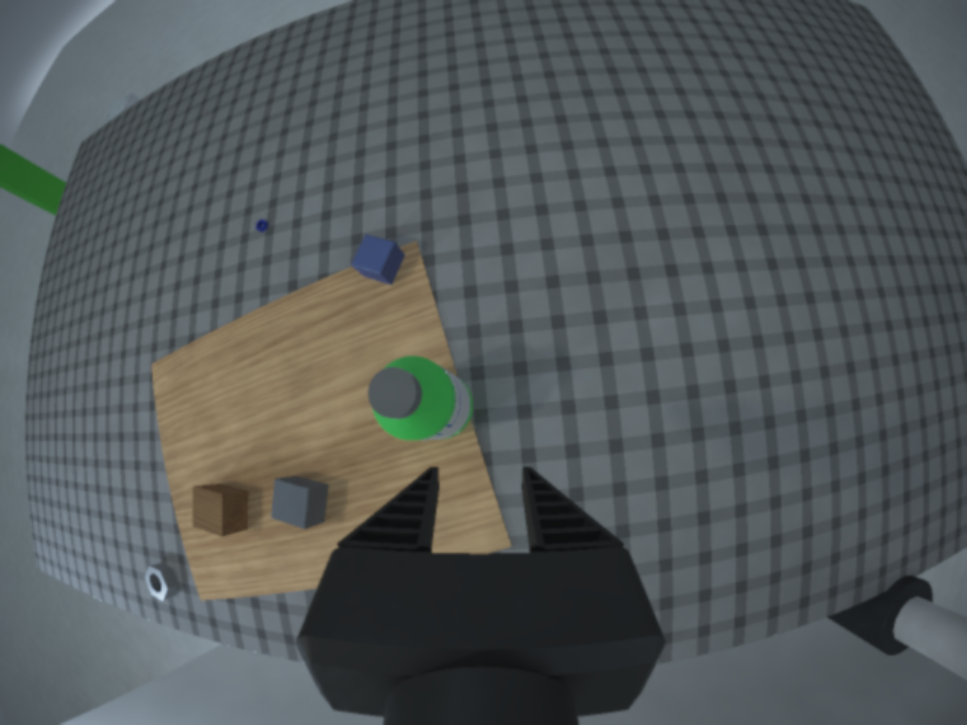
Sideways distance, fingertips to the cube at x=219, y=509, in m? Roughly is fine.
0.24 left

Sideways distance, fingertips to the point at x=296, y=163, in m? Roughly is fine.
0.21 left

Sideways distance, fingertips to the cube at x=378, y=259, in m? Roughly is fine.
0.09 left

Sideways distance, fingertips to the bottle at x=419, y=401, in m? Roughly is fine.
0.04 left

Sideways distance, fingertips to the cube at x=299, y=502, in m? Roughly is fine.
0.15 left

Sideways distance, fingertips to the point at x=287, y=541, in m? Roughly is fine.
0.19 left

